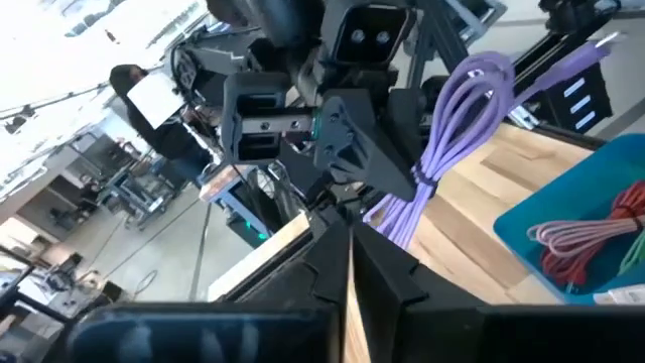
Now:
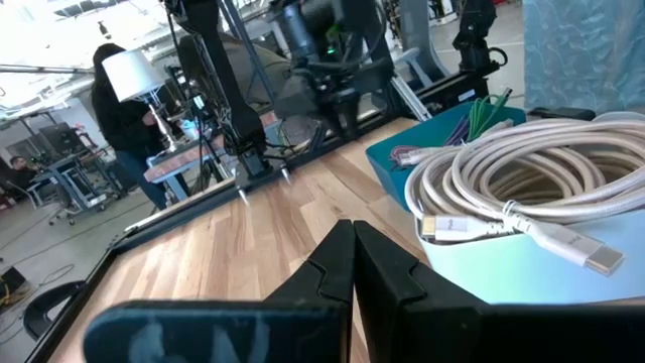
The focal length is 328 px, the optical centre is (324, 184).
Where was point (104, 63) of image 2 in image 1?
[128, 93]
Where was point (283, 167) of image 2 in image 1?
[364, 212]
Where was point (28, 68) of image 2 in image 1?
[60, 97]
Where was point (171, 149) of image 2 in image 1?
[216, 162]
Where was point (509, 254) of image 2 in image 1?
out of view
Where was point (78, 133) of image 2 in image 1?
[121, 146]
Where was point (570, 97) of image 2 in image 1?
out of view
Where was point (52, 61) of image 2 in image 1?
[78, 82]
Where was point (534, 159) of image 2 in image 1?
out of view
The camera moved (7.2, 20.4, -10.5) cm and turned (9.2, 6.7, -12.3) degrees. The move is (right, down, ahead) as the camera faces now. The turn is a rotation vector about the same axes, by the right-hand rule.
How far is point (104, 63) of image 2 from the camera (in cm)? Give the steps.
Match in image 1: (128, 93)
Lens distortion: small
Without the rotation = (128, 93) rotated by (-9.2, -6.7, 12.3) degrees = (102, 98)
Parallax in y = 98 - 63 = 35 px
Pixels from centre = 98 - 184 = -86 px
Depth = (focal length * move down - pixels from centre * move ahead) / parallax = (328 * 20.4 - (-86) * (-10.5)) / 35 = (6691.2 - 903) / 35 = 5788.2 / 35 = 165.4 cm
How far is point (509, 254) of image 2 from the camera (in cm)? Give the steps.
Match in image 1: out of view, so can't triangulate
Depth ~ 22.0 cm
